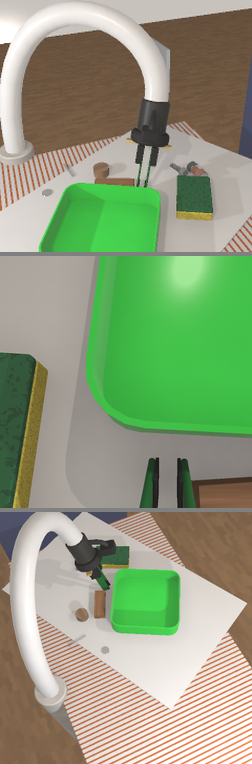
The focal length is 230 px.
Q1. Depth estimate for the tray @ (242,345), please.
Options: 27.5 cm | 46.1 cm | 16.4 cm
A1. 16.4 cm

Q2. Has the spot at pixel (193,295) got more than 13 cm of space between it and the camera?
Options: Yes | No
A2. Yes

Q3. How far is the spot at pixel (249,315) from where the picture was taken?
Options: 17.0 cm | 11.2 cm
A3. 17.0 cm

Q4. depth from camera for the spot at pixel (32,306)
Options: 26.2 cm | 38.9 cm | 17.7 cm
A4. 17.7 cm

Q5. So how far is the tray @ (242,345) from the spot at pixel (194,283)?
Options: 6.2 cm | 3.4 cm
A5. 6.2 cm

